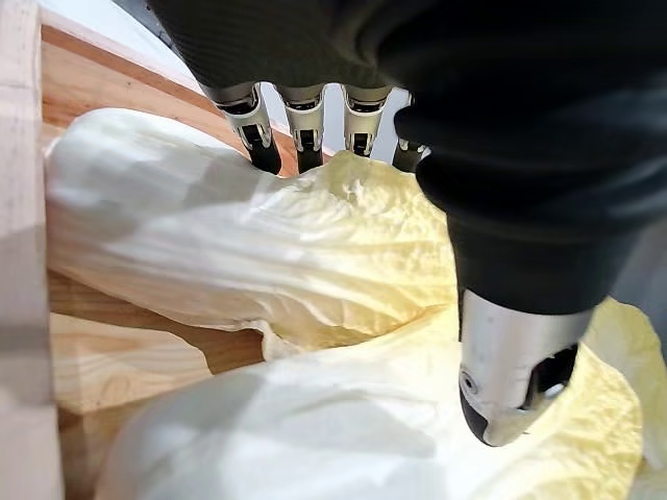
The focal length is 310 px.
Q1. Need the closer of the point at column 48, row 102 and the point at column 485, row 415 to the camera.
[1] the point at column 485, row 415 [2] the point at column 48, row 102
A1. 1

Q2. The point at column 158, row 167 is further than the point at column 467, row 365 by how much?
[1] 0.056 m [2] 0.034 m
A2. 2

Q3. Estimate the depth separation of the point at column 330, row 230 relative to the point at column 269, row 21.
[1] 0.152 m [2] 0.076 m [3] 0.039 m [4] 0.019 m
A3. 2

